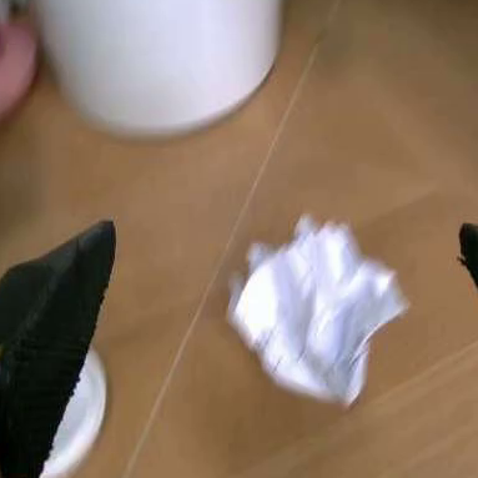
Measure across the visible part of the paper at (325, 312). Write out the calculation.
True size ≈ 11.7 cm
Endpoints: (248, 269), (371, 337)
Size in the image = √((371 − 248)² + (337 − 269)²) = 141 px
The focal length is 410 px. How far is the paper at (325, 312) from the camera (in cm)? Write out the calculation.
Depth = focal length × true size ÷ size in the image = 410 × 11.7 ÷ 141 = 34.0 cm
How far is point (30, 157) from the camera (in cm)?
54.7
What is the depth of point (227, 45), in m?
0.502
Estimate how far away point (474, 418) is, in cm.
35.4
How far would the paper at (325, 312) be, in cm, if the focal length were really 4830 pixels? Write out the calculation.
Depth = focal length × true size ÷ size in the image = 4830 × 11.7 ÷ 141 = 400.8 cm
